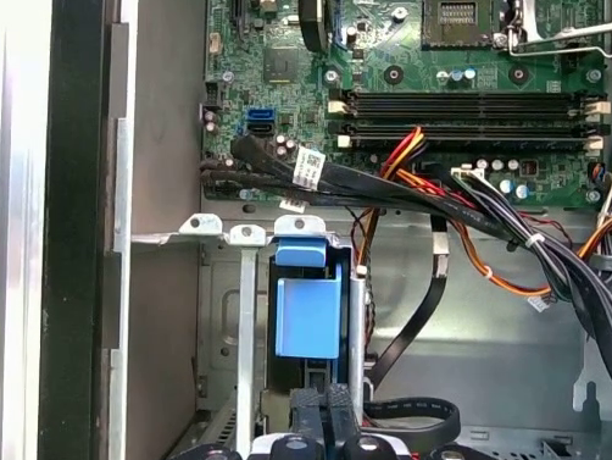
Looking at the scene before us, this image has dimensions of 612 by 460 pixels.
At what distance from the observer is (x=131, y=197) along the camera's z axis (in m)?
0.159

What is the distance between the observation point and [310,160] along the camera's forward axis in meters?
0.228

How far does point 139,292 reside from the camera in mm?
222

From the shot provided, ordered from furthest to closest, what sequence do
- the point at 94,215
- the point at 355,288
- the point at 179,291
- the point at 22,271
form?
the point at 22,271, the point at 179,291, the point at 355,288, the point at 94,215

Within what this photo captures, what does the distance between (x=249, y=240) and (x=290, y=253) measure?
0.050 ft

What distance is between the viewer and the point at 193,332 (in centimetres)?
31.0

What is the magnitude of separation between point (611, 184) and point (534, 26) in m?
0.103

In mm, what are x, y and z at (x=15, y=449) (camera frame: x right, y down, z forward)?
(-209, 158, 343)

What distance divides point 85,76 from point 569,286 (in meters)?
0.219

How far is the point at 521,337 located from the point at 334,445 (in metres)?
0.232

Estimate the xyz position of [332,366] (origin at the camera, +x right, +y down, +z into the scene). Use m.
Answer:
(0.009, 0.047, 0.170)

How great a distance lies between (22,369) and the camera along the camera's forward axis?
1.119 ft

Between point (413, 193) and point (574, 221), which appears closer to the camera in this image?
point (413, 193)

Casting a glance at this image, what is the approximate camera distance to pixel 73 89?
0.493 feet

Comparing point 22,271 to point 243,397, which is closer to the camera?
point 243,397

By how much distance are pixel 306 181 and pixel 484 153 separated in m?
0.122

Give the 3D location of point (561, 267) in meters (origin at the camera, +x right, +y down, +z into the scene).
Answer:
(0.118, 0.017, 0.227)

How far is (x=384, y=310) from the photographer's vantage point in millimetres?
318

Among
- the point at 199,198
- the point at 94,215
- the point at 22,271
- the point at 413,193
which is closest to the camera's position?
the point at 94,215

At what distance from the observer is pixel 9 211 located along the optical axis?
33.8 cm

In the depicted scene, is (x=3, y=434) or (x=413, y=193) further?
(x=3, y=434)

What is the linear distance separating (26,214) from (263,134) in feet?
0.602

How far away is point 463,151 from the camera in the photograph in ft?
0.961
